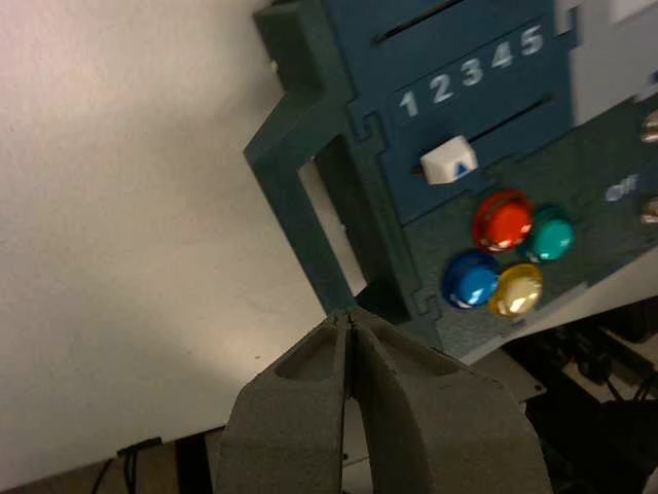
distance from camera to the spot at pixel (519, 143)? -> It's roughly 20.0 centimeters from the lens.
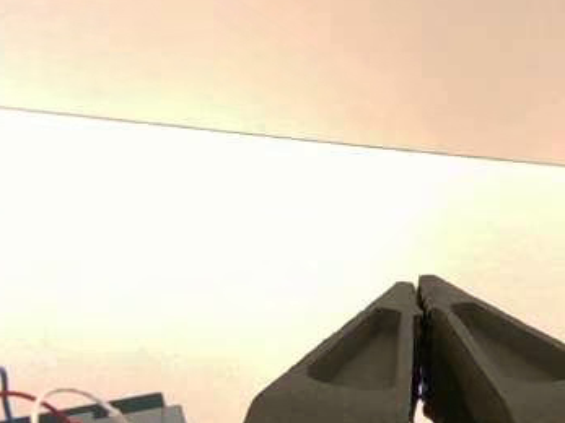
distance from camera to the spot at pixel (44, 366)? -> It's roughly 44.7 centimeters from the lens.
